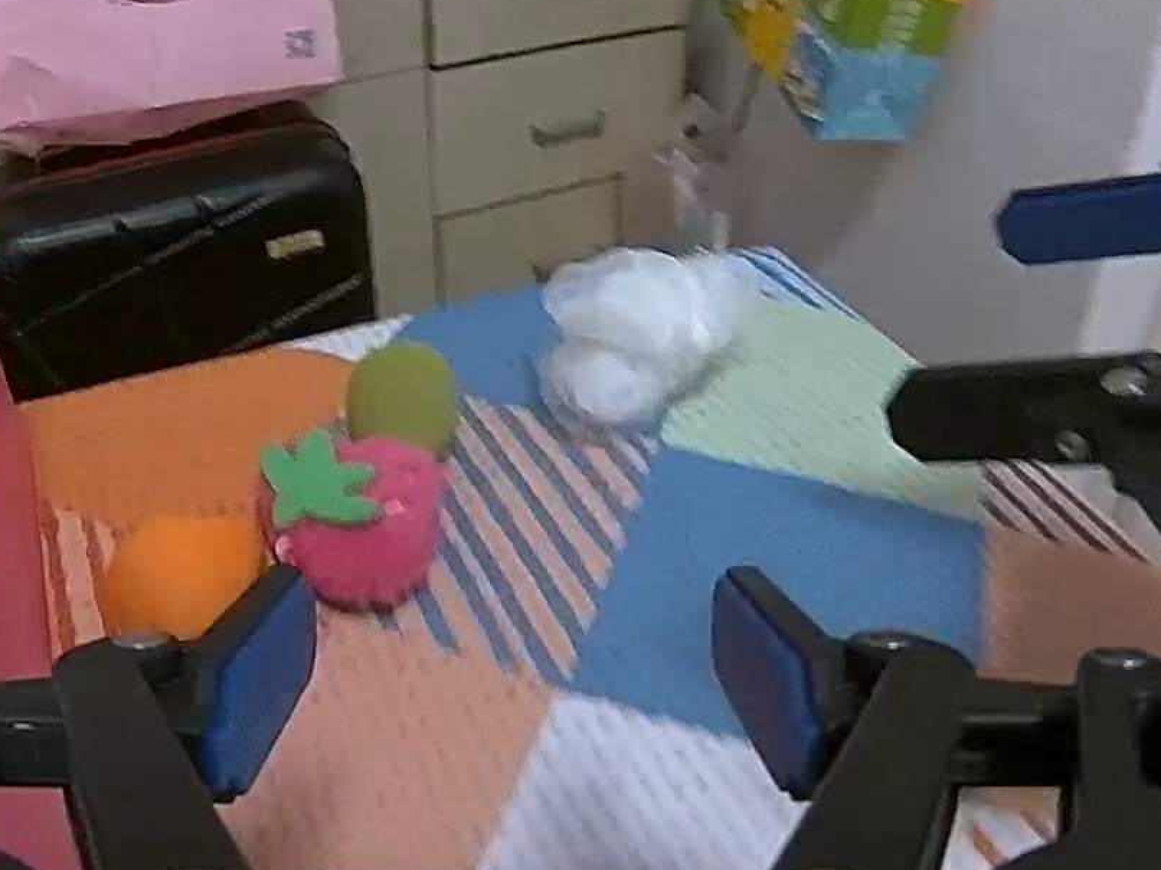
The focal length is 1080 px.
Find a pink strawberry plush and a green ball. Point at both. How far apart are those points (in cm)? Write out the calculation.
Pink strawberry plush: pixel (366, 537), depth ≈ 30.6 cm
Green ball: pixel (405, 388), depth ≈ 36.9 cm
Difference in the image plane ≈ 4.1 cm
Depth difference = 36.9 - 30.6 = 6.3 cm
Total distance = √(difference in the image plane² + depth difference²) = √(4.1² + 6.3²) = 7.5 cm
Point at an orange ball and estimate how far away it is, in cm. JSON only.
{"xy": [182, 565], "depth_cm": 29.2}
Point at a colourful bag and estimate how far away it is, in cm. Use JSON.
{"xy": [843, 10], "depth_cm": 83.7}
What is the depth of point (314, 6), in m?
0.890
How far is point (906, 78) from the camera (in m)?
0.871
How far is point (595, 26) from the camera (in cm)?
121.0
